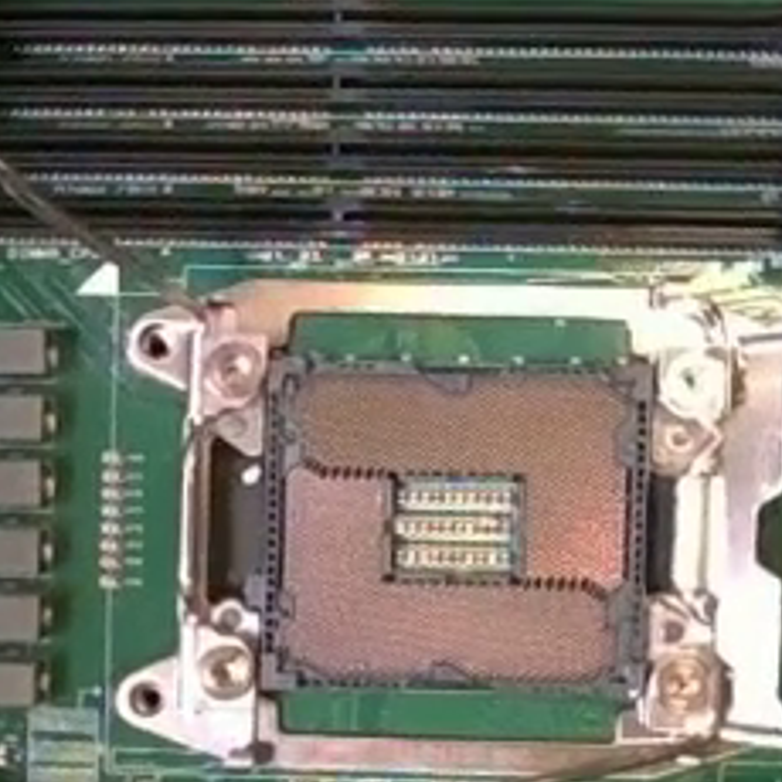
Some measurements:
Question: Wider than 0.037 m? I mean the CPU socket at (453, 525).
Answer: yes

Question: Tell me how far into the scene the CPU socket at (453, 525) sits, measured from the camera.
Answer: ~209 mm

